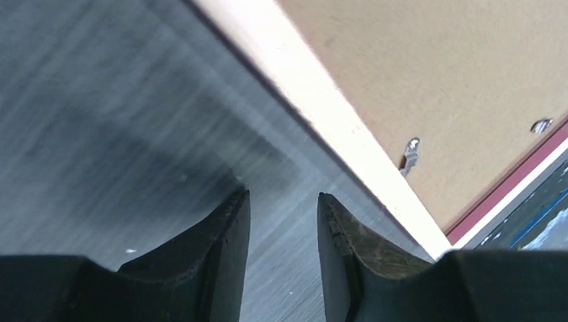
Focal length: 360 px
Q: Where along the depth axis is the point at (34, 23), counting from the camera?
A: Around 8.5 cm.
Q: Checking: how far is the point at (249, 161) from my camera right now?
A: Around 14.2 cm.
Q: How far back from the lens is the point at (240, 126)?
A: Around 13.0 cm.
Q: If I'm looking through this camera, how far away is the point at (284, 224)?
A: Around 17.5 cm.
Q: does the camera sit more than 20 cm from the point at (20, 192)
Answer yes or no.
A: No.
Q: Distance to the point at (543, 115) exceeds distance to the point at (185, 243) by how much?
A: Around 13.4 cm.
